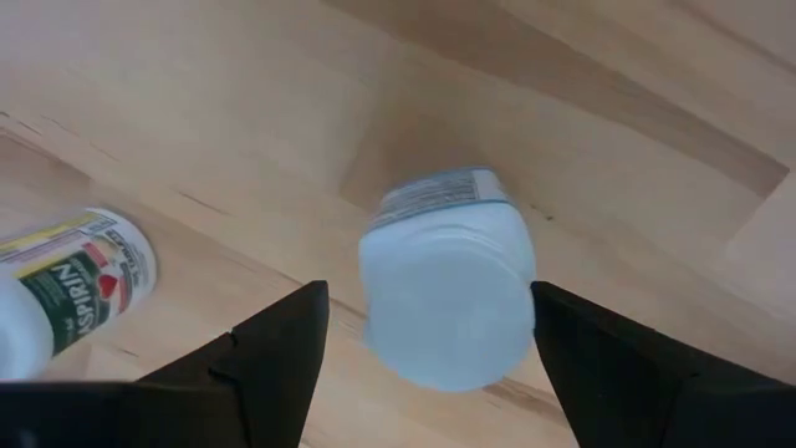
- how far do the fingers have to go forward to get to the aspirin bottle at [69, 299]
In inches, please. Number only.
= 1.3
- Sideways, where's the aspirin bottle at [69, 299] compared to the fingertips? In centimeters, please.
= left 13.1
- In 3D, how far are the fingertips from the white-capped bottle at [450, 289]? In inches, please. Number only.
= 0.7
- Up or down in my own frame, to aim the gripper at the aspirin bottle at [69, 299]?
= down
